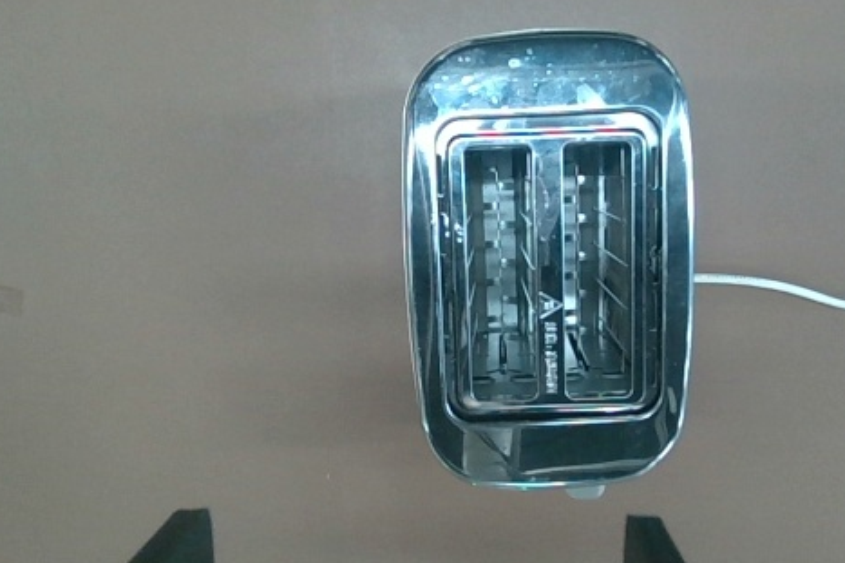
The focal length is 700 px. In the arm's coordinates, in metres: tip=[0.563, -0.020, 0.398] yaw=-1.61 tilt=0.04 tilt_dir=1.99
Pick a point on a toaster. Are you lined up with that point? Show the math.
Toaster: pixel (543, 256)
Where the gripper would land: (461, 330)
Error right in the picture ≈ 0.044 m
Error up in the picture ≈ 0.042 m
Picture right, in the arm's axes = (cos(yaw), sin(yaw)) = (cos(-1.61), sin(-1.61)) = (-0.039, -0.999)
Picture up, in the arm's axes = (-sin(yaw), cos(yaw)) = (0.999, -0.039)
Move = error right · picture right + error up · picture up = 0.044 · (-0.039, -0.999) + 0.042 · (0.999, -0.039) = (0.040, -0.046) m
Target = tip + move = (0.563, -0.020) + (0.040, -0.046) = (0.603, -0.066) m
Distance to move = √(0.040² + (-0.046)²) = 0.061 m
Lined up (within 0.02 m)? 0.061 ≥ 0.02, so no
